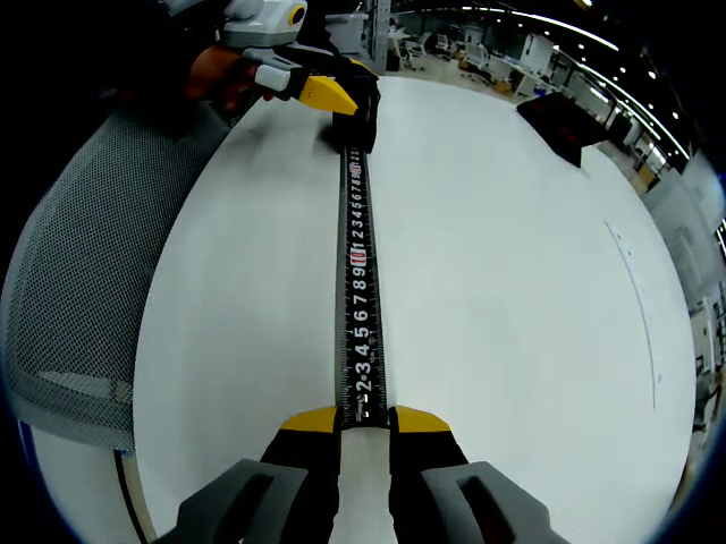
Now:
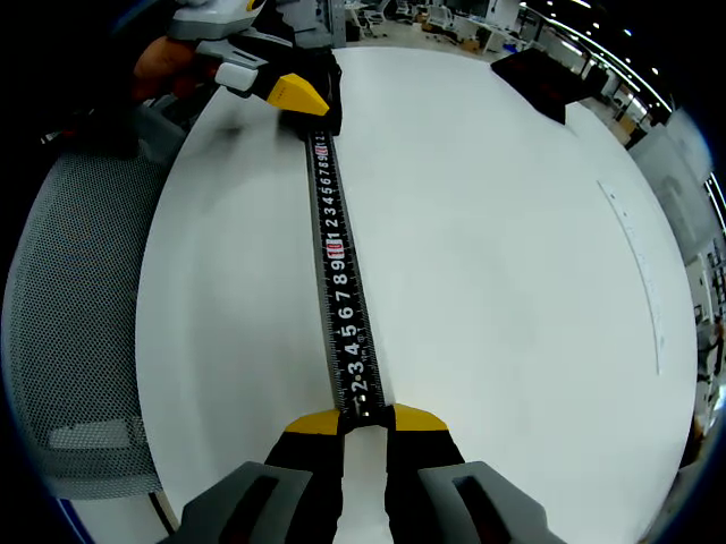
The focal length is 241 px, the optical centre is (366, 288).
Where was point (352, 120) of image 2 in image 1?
[385, 144]
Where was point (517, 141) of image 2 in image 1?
[537, 181]
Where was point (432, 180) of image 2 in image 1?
[454, 209]
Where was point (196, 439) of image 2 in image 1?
[183, 418]
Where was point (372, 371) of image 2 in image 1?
[378, 372]
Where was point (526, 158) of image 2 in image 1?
[544, 198]
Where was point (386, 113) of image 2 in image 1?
[418, 143]
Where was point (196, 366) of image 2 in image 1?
[200, 346]
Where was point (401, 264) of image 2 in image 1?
[416, 280]
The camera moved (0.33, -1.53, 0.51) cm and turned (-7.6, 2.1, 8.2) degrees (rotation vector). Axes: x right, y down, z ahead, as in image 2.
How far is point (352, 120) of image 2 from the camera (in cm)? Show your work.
Match in image 1: (385, 144)
Lens distortion: too large to triangulate
Depth ≈ 19.9 cm
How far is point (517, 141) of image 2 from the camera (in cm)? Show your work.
Match in image 1: (537, 181)
Lens distortion: too large to triangulate
Depth ≈ 20.5 cm
